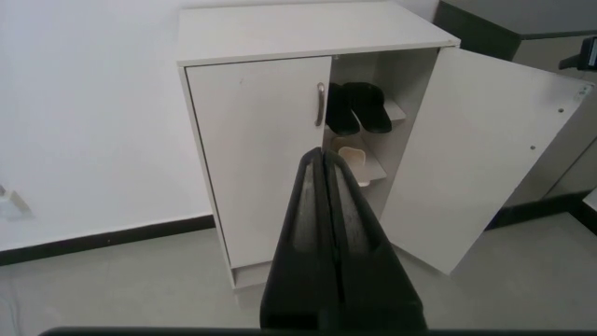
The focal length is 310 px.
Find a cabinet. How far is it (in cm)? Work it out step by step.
Position in the image: (308, 34)
Opposite edges: (198, 149), (563, 124)
Apparent size = √((563 - 198)² + (149 - 124)²) = 366 px
Real size ≈ 71.0 cm
Distance = focal length · real size / apparent size = 310 · 71.0 / 366 = 60.1 cm
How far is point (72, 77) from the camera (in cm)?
73.9
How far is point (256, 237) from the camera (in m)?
0.87
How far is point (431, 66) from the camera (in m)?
0.69
